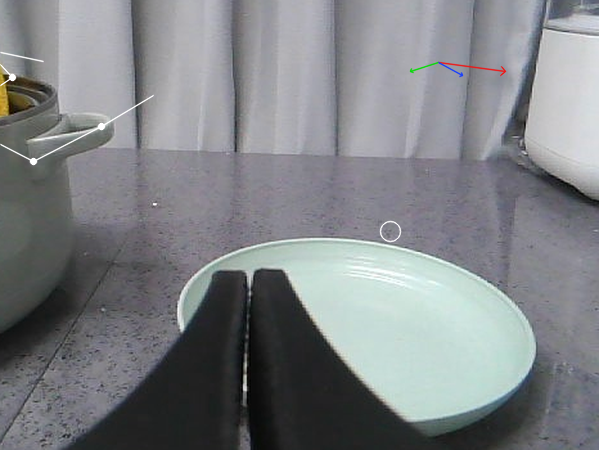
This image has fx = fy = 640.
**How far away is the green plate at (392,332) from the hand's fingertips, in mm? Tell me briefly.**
289 mm in a straight line.

